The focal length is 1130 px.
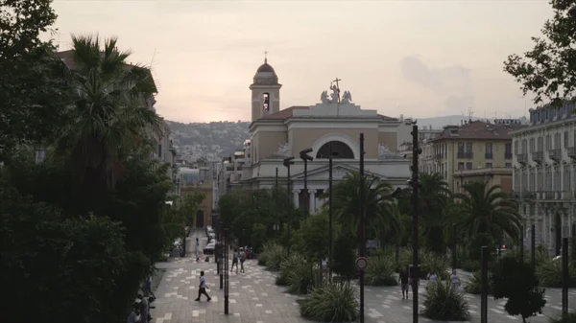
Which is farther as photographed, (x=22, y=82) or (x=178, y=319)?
(x=178, y=319)

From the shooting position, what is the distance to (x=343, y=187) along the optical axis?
55.2m

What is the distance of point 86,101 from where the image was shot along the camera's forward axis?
84.2 feet

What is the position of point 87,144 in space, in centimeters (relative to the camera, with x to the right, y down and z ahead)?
(-452, -39, 2545)

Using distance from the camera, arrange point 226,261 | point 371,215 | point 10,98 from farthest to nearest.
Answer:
point 371,215
point 226,261
point 10,98

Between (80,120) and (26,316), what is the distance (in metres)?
5.14

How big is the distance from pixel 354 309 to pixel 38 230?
1587 cm

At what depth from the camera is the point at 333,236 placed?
51375mm

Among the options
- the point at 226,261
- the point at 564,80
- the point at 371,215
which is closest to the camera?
the point at 564,80

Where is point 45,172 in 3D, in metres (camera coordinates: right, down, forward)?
(-5.85, 0.26, 27.20)

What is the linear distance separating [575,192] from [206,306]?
43943mm

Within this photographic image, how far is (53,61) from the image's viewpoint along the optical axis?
2327 centimetres

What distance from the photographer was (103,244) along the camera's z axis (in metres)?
22.2

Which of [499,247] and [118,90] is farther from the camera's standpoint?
[499,247]

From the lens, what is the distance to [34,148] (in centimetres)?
2822

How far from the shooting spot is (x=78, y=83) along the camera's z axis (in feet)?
84.2

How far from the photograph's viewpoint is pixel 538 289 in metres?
32.7

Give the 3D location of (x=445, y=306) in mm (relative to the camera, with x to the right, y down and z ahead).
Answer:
(5100, 4682, 36375)

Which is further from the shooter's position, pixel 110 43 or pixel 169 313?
pixel 169 313

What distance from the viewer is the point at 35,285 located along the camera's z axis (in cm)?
2173

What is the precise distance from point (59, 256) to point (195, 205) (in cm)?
3269

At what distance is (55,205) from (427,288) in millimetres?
15886

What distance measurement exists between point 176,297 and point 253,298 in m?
3.13
